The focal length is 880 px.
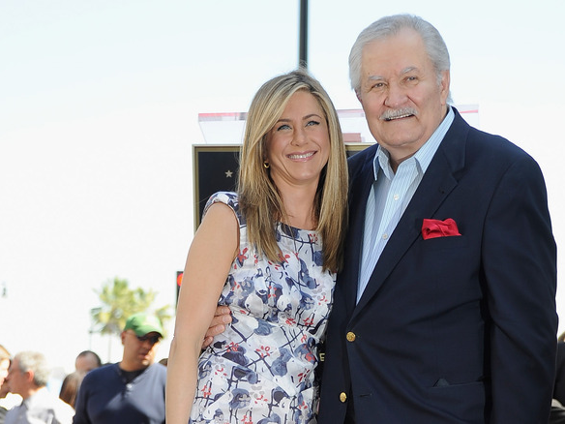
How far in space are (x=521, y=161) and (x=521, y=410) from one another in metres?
0.83

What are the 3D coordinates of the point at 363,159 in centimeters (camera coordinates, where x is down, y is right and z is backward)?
(-23, 35, -377)

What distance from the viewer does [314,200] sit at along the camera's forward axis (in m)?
3.58

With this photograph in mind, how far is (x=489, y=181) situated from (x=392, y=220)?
1.26 feet

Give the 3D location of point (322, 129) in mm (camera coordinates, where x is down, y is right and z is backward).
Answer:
(-328, 159, -3498)

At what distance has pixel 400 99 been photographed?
11.0 feet

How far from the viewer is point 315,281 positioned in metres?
3.35

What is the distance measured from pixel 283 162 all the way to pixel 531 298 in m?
1.10

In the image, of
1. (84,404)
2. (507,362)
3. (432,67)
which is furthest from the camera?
(84,404)

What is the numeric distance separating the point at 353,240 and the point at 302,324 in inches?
14.5

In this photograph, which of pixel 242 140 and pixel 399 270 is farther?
pixel 242 140

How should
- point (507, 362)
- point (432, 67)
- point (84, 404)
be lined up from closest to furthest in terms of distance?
point (507, 362)
point (432, 67)
point (84, 404)

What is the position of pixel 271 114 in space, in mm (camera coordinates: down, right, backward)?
(-379, -43, -3430)

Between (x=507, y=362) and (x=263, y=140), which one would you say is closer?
(x=507, y=362)

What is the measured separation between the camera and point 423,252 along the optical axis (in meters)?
3.01

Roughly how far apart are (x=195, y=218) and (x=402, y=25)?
4.79 feet

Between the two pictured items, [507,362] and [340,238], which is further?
[340,238]

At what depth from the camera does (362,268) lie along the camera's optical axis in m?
3.22

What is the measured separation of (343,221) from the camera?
3.48 metres

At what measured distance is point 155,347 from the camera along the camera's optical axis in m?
6.89

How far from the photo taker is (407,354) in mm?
3004

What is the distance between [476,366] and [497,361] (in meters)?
0.11

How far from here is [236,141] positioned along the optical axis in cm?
425
